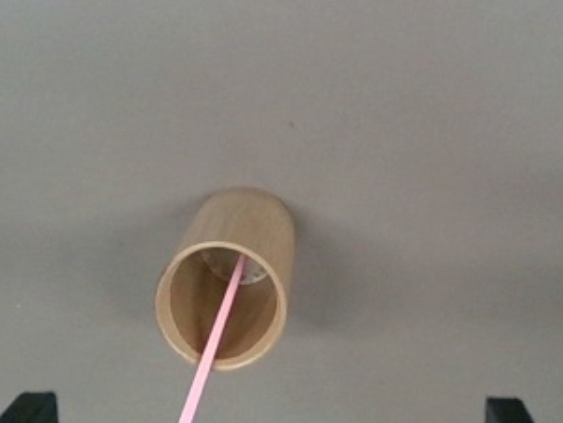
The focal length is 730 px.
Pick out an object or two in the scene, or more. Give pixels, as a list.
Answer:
- chopstick (199, 388)
- brown cup (227, 274)

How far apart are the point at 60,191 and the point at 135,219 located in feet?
0.199

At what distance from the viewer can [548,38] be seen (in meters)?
0.501

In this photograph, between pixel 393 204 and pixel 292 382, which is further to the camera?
pixel 292 382

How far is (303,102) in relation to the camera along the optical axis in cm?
52.9

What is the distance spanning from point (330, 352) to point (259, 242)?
17.1cm

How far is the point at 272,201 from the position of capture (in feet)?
1.768

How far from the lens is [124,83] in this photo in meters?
0.536

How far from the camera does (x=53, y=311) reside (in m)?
0.597

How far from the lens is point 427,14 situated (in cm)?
50.3

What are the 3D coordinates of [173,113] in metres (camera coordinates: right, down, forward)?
(-0.080, -0.074, 0.540)

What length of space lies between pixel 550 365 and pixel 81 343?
0.377m

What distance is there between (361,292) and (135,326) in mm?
182

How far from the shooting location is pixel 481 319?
56.9cm

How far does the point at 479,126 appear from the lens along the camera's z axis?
524 millimetres

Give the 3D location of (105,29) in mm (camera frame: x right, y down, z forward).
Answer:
(-128, -133, 525)

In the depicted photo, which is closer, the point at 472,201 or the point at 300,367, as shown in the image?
the point at 472,201

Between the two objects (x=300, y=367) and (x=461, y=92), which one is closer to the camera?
(x=461, y=92)
